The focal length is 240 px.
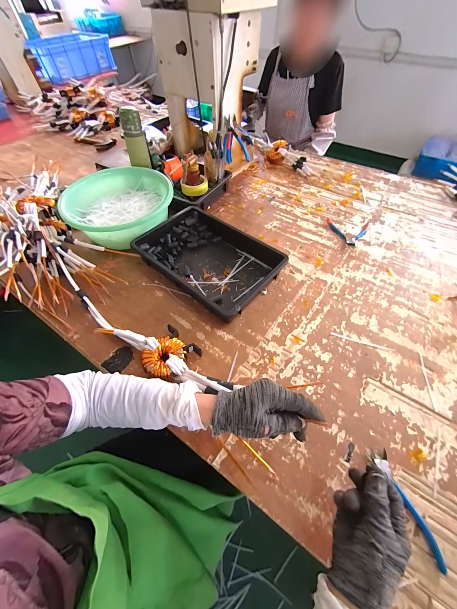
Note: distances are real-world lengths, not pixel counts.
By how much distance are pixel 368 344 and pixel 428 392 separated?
0.133 metres

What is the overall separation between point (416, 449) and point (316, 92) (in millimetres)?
1431

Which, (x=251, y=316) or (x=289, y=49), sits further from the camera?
(x=289, y=49)

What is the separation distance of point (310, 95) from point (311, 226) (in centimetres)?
80.0

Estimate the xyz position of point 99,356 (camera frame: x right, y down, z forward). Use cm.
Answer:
(-28.3, 11.5, 51.8)

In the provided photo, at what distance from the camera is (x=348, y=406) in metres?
0.457

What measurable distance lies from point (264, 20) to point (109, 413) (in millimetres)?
1508

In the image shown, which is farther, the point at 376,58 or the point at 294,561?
the point at 376,58

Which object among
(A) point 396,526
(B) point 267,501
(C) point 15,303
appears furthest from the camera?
(C) point 15,303

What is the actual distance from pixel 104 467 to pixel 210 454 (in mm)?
209

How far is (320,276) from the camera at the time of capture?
2.153ft

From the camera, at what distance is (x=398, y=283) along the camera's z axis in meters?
0.631

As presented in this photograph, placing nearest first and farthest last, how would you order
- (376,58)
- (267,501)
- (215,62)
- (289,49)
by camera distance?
(267,501) < (215,62) < (289,49) < (376,58)

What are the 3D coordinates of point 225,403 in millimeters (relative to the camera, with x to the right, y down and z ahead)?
(-4, 130, 310)

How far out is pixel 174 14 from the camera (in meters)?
0.669

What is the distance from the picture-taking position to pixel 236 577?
82.1 cm

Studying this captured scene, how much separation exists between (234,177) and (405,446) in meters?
0.986

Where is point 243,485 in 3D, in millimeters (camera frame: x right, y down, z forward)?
(25, 298, 389)

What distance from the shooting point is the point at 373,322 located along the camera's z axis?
56.6cm

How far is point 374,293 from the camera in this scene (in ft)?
2.014

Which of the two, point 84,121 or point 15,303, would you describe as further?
point 15,303

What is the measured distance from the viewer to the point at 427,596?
31.6 centimetres

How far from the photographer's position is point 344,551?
0.892ft
